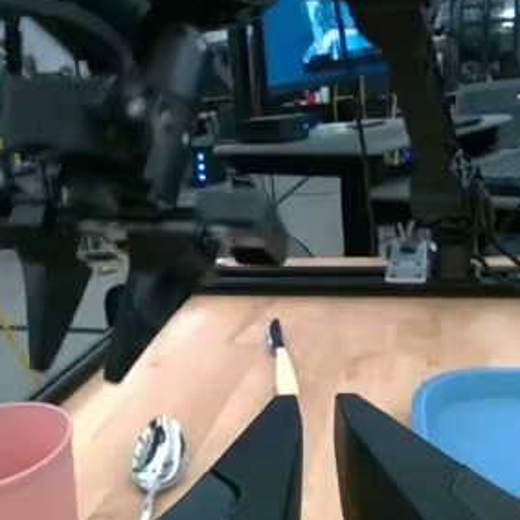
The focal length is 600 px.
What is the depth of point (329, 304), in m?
0.772
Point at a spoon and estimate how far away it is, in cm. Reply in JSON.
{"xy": [155, 454], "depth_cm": 44.6}
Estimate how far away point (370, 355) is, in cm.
61.7
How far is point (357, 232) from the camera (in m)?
1.234
